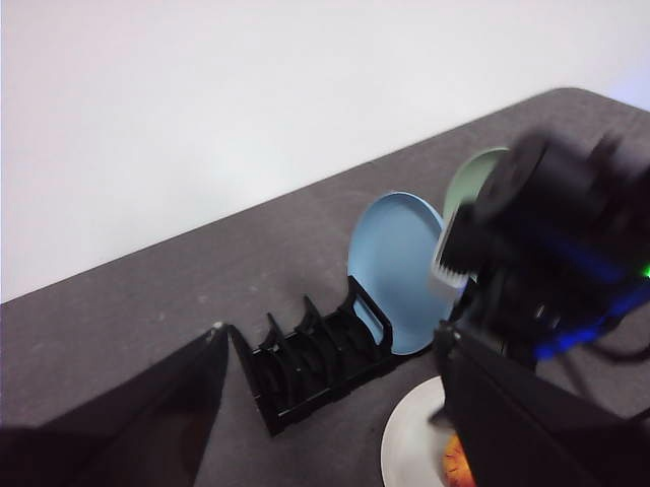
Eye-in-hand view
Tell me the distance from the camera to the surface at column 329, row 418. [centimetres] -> I'd say 54.6 cm.
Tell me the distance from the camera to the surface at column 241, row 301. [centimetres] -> I'd say 71.8 cm.
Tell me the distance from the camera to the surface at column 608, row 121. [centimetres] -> I'd say 94.7 cm.
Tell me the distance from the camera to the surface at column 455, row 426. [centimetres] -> I'd say 11.8 cm.
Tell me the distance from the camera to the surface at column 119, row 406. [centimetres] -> I'd say 8.5 cm.
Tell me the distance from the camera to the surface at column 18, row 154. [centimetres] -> I'd say 70.0 cm.
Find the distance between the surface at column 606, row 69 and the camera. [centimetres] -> It's 112.9 cm away.
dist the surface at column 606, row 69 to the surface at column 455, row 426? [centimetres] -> 128.5 cm
